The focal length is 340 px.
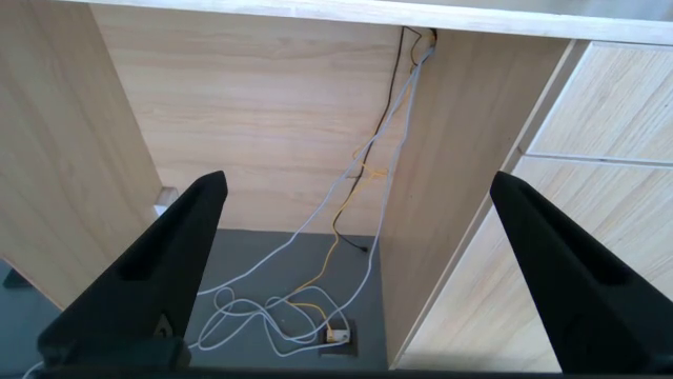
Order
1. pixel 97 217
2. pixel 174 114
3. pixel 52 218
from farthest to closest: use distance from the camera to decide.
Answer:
pixel 174 114 → pixel 97 217 → pixel 52 218

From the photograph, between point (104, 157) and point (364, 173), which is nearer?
point (104, 157)

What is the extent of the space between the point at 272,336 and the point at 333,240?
1.211 feet

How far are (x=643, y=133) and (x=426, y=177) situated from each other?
390 mm

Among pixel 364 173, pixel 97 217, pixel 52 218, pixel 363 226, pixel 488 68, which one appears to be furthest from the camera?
pixel 363 226

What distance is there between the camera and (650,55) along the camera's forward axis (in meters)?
0.309

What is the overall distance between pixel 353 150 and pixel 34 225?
2.361 feet

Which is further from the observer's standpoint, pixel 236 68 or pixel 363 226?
pixel 363 226

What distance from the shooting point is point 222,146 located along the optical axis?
102.4 centimetres

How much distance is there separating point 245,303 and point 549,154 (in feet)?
3.152

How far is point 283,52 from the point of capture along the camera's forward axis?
2.708 ft

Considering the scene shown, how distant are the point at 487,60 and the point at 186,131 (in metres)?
0.794

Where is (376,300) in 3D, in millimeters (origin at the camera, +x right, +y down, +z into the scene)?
(126, 313, 1140)

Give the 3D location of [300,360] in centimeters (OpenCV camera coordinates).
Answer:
(-10.4, 45.1, 103.1)

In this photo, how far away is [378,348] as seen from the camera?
1.057m

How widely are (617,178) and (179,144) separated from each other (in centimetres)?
98.8

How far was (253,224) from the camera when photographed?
1.264 m

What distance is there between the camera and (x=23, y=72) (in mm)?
636

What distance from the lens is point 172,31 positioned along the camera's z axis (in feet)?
2.623

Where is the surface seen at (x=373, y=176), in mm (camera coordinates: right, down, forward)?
(110, -72, 1072)

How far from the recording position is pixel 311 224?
1.254 meters

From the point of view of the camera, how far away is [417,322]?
2.474ft
